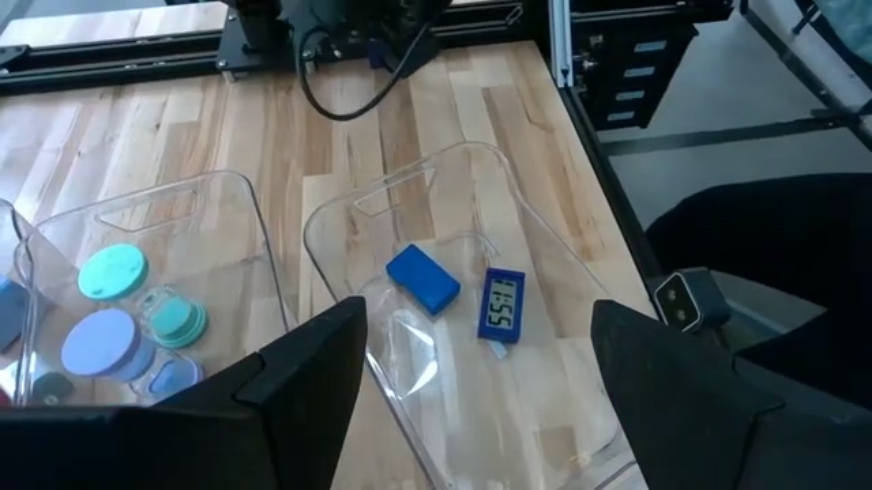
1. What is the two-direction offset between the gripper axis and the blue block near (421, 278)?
2.6 cm to the left, 10.4 cm down
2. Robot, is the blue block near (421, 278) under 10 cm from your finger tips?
no
